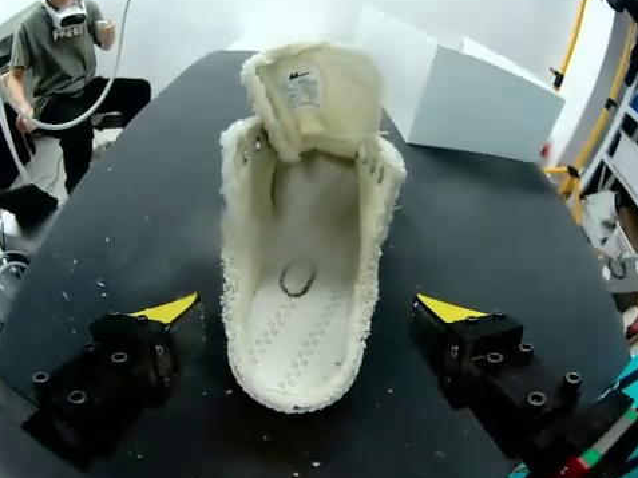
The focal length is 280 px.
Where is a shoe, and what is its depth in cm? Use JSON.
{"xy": [284, 151], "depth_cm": 17.9}
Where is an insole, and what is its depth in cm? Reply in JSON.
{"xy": [298, 317], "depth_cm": 16.2}
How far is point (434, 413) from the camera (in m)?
0.131
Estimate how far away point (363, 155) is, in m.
0.188
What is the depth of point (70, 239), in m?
0.183
